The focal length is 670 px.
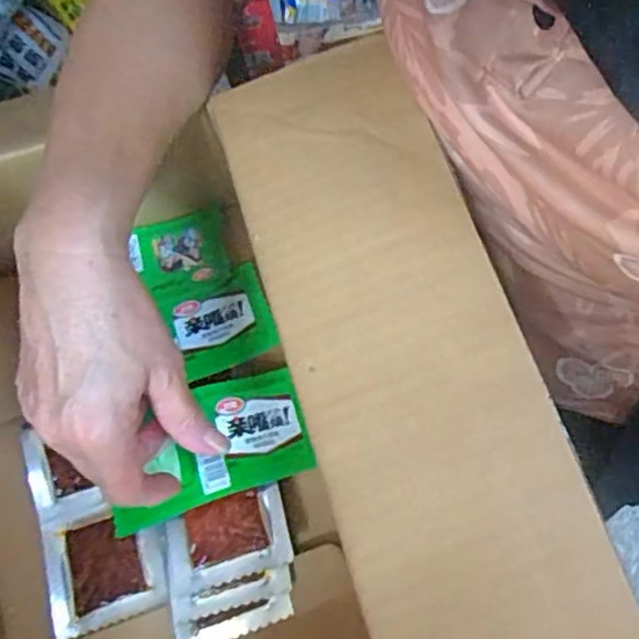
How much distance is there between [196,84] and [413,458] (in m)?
0.234

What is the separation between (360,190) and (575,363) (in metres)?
0.160

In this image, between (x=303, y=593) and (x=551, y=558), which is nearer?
(x=551, y=558)

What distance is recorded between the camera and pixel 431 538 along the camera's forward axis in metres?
0.287

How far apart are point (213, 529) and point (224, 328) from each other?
0.408 ft

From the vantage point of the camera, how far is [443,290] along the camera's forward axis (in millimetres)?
318

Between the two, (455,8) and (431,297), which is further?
(431,297)

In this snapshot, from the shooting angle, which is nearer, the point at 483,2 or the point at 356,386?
the point at 483,2

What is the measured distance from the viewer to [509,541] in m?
0.280

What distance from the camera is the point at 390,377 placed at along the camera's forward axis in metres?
0.312

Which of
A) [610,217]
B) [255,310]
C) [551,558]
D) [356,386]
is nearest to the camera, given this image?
[610,217]

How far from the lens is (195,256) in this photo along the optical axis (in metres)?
0.477

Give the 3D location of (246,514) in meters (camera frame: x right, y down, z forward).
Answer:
(-0.041, 0.114, 0.410)

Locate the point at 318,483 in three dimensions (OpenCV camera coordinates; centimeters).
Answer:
(0.1, 10.2, 43.0)

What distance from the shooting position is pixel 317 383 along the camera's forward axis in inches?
12.75

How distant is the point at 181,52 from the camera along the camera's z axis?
368mm

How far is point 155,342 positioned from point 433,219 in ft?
0.489

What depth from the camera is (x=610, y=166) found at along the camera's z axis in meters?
0.229

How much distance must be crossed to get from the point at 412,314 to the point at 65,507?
262 mm

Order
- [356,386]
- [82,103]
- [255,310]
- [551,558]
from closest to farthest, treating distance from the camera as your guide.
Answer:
[551,558] < [356,386] < [82,103] < [255,310]

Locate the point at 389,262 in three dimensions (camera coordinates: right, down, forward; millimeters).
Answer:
(35, -28, 328)

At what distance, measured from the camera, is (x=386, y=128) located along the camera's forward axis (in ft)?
1.150

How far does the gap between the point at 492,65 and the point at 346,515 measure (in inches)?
7.99
